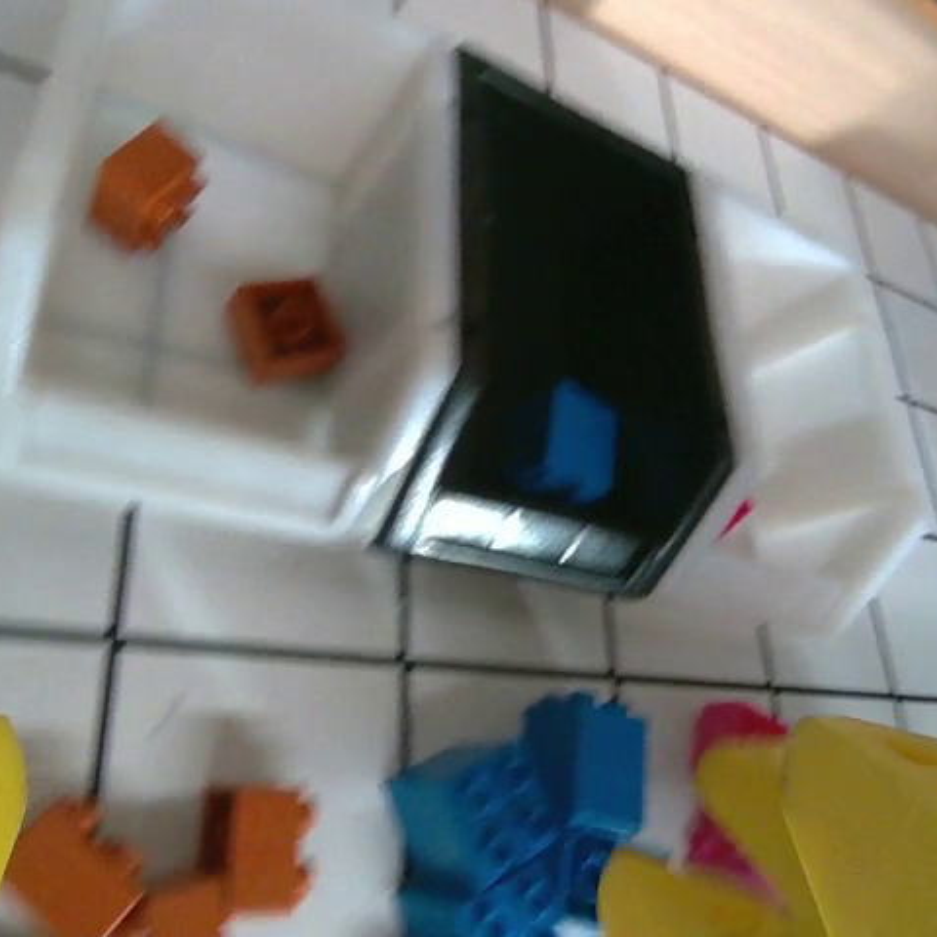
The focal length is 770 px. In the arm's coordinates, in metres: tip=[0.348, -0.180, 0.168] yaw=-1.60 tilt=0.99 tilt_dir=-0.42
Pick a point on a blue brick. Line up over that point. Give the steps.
Blue brick: at (473, 814)
Going straight down, the gripper lands at: (116, 787)
Offset right in the image ≈ 0.092 m
Offset up in the image ≈ -0.006 m
Image right, in the arm's axes = (cos(yaw), sin(yaw)) = (cos(-1.60), sin(-1.60)) = (-0.029, -1.000)
Image up, in the arm's axes = (-sin(yaw), cos(yaw)) = (1.000, -0.029)
Move = offset right × image right + offset up × image up = 0.092 × (-0.029, -1.000) + (-0.006) × (1.000, -0.029) = (-0.009, -0.092) m
Goal = tip + move = (0.348, -0.180) + (-0.009, -0.092) = (0.339, -0.272) m
Distance to move = √((-0.009)² + (-0.092)²) = 0.092 m
Lined up to begin with (within 0.02 m)? 0.092 ≥ 0.02, so no
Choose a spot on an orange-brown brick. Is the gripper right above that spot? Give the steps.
Orange-brown brick: at (77, 879)
Going straight down, the gripper lands at: (116, 787)
Offset right in the image ≈ -0.012 m
Offset up in the image ≈ -0.020 m
Image right, in the arm's axes = (cos(yaw), sin(yaw)) = (cos(-1.60), sin(-1.60)) = (-0.029, -1.000)
Image up, in the arm's axes = (-sin(yaw), cos(yaw)) = (1.000, -0.029)
Move = offset right × image right + offset up × image up = -0.012 × (-0.029, -1.000) + (-0.020) × (1.000, -0.029) = (-0.020, 0.013) m
Goal = tip + move = (0.348, -0.180) + (-0.020, 0.013) = (0.328, -0.167) m
Distance to move = √((-0.020)² + 0.013²) = 0.024 m
Lined up (within 0.02 m)? 0.024 ≥ 0.02, so no
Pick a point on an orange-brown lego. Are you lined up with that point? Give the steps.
Orange-brown lego: at (285, 330)
Going straight down, the gripper lands at: (116, 787)
Offset right in the image ≈ 0.031 m
Offset up in the image ≈ 0.149 m
Image right, in the arm's axes = (cos(yaw), sin(yaw)) = (cos(-1.60), sin(-1.60)) = (-0.029, -1.000)
Image up, in the arm's axes = (-sin(yaw), cos(yaw)) = (1.000, -0.029)
Move = offset right × image right + offset up × image up = 0.031 × (-0.029, -1.000) + 0.149 × (1.000, -0.029) = (0.148, -0.035) m
Goal = tip + move = (0.348, -0.180) + (0.148, -0.035) = (0.496, -0.215) m
Distance to move = √(0.148² + (-0.035)²) = 0.152 m
Lined up (within 0.02 m)? 0.152 ≥ 0.02, so no
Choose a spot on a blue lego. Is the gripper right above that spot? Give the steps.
Blue lego: at (563, 434)
Going straight down, the gripper lands at: (116, 787)
Offset right in the image ≈ 0.142 m
Offset up in the image ≈ 0.130 m
Image right, in the arm's axes = (cos(yaw), sin(yaw)) = (cos(-1.60), sin(-1.60)) = (-0.029, -1.000)
Image up, in the arm's axes = (-sin(yaw), cos(yaw)) = (1.000, -0.029)
Move = offset right × image right + offset up × image up = 0.142 × (-0.029, -1.000) + 0.130 × (1.000, -0.029) = (0.126, -0.146) m
Goal = tip + move = (0.348, -0.180) + (0.126, -0.146) = (0.474, -0.326) m
Distance to move = √(0.126² + (-0.146)²) = 0.193 m
Lined up (within 0.02 m)? 0.193 ≥ 0.02, so no
